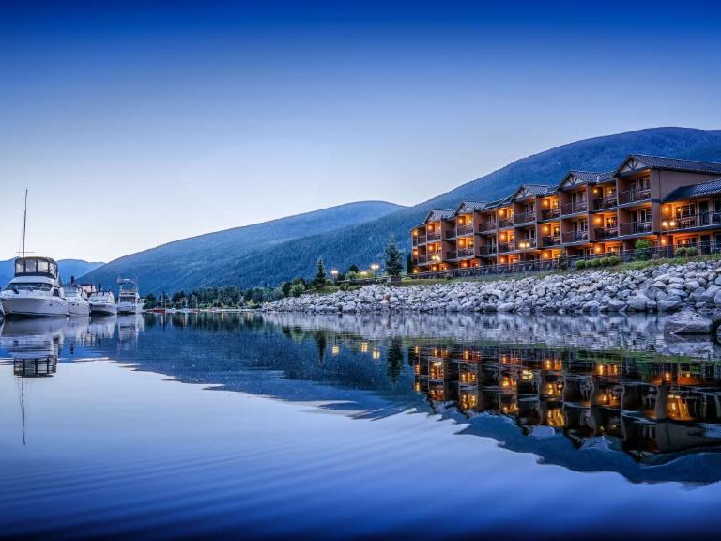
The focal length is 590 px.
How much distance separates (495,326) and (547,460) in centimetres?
2173

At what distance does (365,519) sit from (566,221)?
220ft

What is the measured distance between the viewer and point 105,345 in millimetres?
21167

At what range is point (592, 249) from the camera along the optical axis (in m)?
63.5

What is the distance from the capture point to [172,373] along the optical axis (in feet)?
40.2

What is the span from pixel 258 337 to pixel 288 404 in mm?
16643

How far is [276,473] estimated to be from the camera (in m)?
4.74

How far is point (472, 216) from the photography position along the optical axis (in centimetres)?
7973

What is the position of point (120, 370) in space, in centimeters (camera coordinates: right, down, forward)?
(-519, 217, 1289)

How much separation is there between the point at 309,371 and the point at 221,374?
176 cm

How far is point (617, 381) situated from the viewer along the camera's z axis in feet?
29.7

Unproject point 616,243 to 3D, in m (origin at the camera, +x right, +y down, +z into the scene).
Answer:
(26.25, -2.73, 60.53)

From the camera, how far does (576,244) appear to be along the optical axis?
64.0 metres

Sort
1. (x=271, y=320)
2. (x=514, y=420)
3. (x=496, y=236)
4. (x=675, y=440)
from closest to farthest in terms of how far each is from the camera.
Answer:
(x=675, y=440) → (x=514, y=420) → (x=271, y=320) → (x=496, y=236)

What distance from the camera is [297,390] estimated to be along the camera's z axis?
9510 mm

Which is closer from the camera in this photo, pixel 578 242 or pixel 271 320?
pixel 271 320

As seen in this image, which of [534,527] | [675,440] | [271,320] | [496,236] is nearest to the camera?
[534,527]

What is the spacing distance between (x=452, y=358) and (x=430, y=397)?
516cm

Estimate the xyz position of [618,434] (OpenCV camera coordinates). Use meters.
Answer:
(2.48, 1.58, 5.68)

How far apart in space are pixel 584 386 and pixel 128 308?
78451mm

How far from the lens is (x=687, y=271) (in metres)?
36.9

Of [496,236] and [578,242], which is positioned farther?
[496,236]
